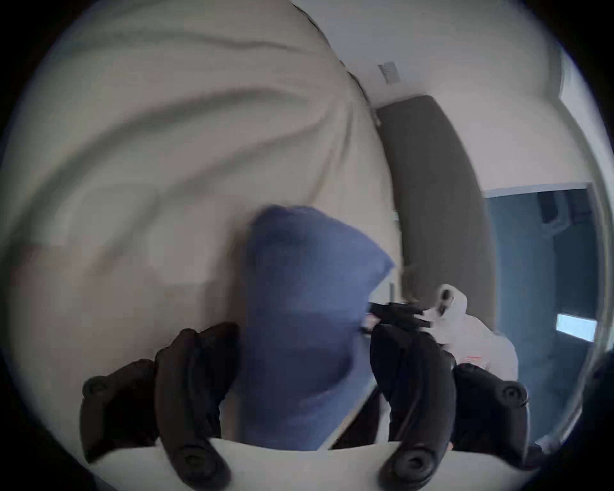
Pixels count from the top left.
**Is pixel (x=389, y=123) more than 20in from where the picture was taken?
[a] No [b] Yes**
[b]

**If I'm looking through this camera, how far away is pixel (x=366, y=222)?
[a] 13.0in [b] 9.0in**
[a]

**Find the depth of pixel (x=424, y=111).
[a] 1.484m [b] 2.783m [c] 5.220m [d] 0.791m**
[d]

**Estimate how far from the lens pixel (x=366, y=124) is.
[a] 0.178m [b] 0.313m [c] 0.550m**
[c]

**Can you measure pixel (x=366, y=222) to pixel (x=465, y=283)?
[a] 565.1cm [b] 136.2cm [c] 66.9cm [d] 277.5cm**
[c]

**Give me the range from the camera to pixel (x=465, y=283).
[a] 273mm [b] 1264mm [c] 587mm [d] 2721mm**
[c]

